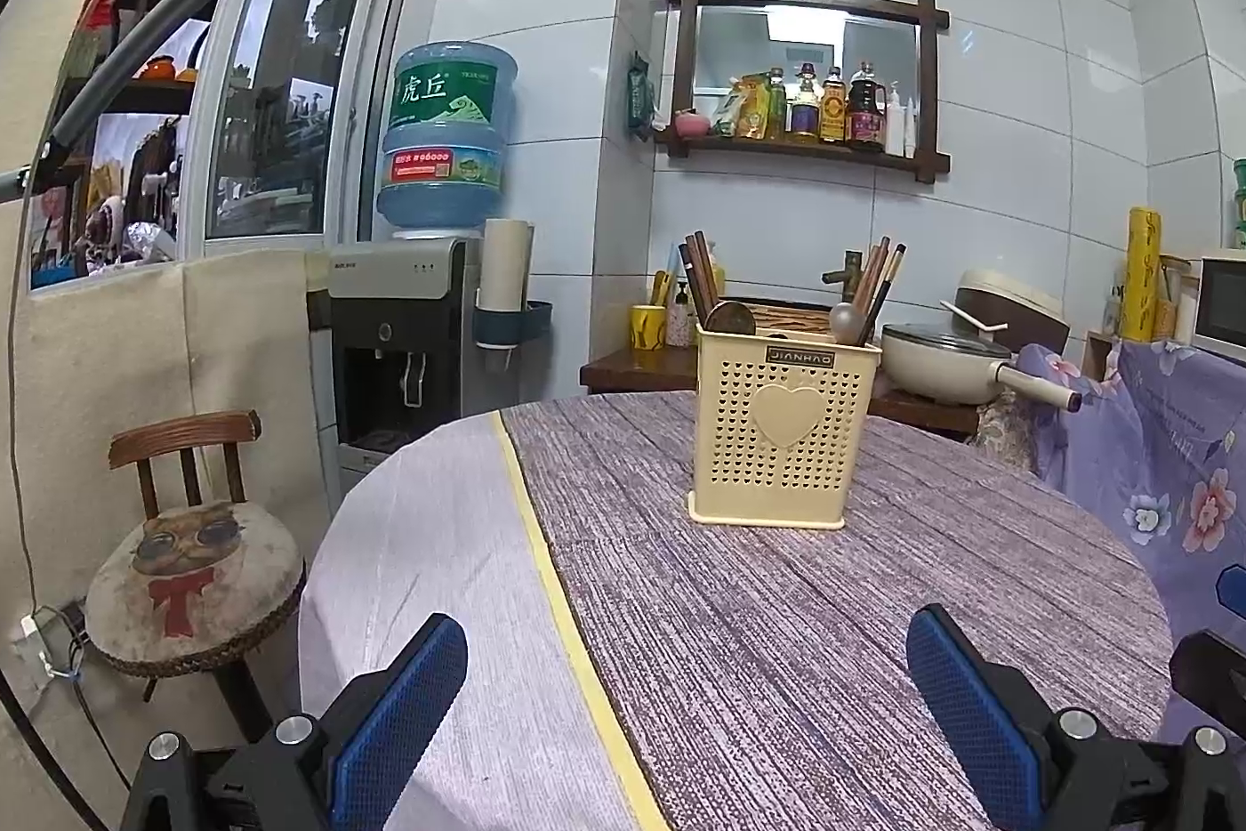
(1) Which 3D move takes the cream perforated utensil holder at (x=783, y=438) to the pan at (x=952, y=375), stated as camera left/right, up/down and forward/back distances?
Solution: Right by 420mm / up by 136mm / forward by 505mm
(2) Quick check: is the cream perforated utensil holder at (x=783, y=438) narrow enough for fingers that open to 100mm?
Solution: No
